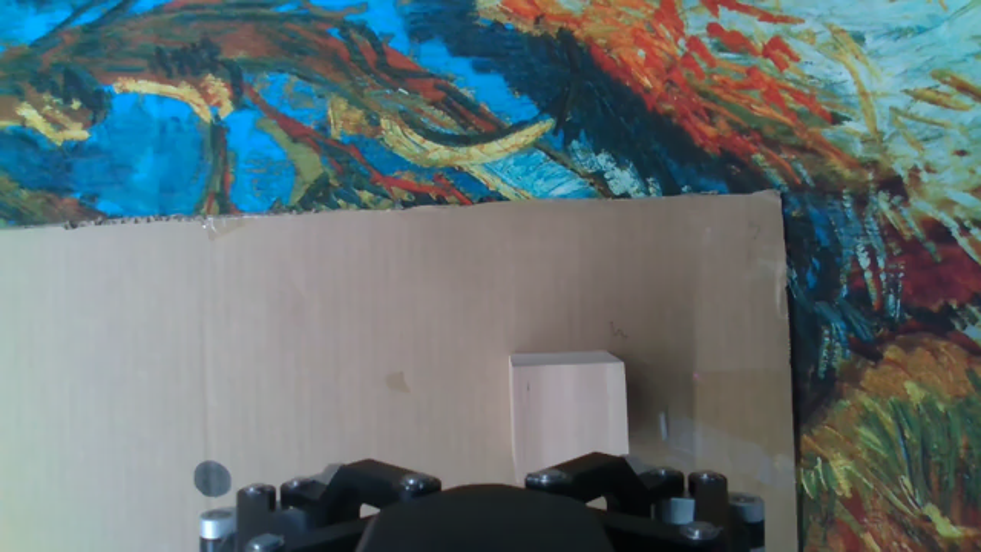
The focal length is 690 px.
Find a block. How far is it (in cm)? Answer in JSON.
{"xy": [567, 384], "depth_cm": 35.3}
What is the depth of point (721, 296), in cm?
41.1
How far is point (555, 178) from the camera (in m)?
0.417
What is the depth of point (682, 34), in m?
0.418
